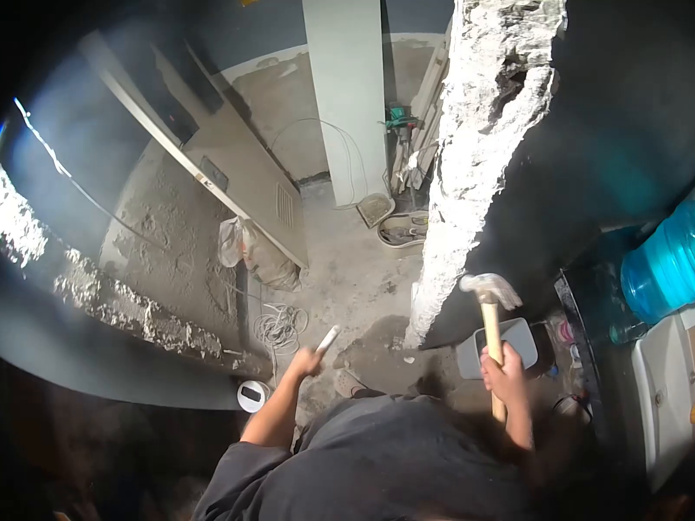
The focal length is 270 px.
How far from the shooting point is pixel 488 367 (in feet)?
1.30

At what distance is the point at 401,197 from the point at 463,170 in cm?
180.0

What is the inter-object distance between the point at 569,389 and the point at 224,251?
2.17 metres

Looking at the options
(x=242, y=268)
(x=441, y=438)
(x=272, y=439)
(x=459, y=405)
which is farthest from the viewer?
(x=242, y=268)

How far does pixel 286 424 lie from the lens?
441 millimetres

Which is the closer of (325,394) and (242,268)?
(325,394)

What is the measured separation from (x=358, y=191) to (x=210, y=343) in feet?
4.64

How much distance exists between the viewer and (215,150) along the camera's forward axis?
1.07 meters

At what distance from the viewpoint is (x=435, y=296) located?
0.69 m

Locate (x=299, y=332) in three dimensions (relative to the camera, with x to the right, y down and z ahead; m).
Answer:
(-0.317, 0.461, 1.672)

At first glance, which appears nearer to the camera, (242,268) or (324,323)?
(324,323)

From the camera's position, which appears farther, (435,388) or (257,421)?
(435,388)

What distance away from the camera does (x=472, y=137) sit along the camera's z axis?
0.28m

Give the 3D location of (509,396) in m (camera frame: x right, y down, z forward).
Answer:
(0.265, 0.228, 0.342)

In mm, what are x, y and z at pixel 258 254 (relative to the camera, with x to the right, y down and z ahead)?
(-495, -40, 1428)

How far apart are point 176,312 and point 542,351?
1958mm

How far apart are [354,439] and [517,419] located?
28.7 cm

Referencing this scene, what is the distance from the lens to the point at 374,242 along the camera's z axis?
1.88 m

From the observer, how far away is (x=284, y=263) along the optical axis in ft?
5.34

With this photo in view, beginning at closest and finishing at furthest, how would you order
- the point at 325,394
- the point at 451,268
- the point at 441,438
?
the point at 441,438, the point at 451,268, the point at 325,394

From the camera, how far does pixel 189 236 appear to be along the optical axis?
1.23 metres

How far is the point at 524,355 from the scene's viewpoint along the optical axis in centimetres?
91.6

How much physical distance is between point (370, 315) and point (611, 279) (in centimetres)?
129.0
